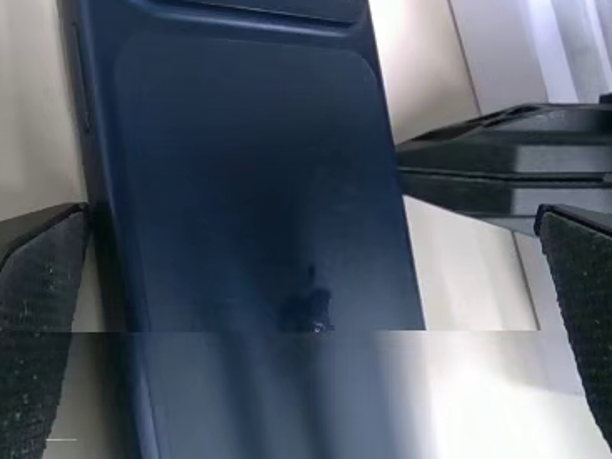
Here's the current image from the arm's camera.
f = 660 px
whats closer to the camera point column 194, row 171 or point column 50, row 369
point column 50, row 369

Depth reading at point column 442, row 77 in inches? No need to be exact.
8 inches

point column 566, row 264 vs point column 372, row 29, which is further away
point column 372, row 29

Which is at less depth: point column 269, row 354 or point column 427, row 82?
point column 269, row 354

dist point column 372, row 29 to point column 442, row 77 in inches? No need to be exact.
2 inches

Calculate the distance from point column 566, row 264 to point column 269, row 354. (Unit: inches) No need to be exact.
2 inches

